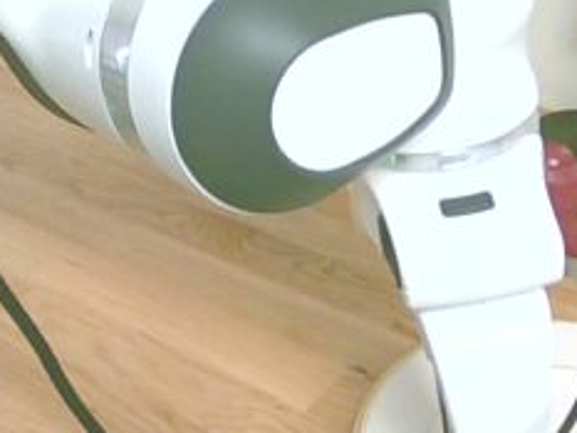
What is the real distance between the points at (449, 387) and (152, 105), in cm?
15.9
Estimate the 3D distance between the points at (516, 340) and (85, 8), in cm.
20.2
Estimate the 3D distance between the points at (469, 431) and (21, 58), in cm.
23.4
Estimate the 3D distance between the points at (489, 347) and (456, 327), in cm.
1.5
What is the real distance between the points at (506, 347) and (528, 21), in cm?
12.7
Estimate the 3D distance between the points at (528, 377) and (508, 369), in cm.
0.9
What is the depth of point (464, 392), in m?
0.388
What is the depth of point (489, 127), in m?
0.384
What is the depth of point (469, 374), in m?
0.385
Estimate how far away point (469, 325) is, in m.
0.380
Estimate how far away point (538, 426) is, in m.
0.400
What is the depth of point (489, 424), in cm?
39.7
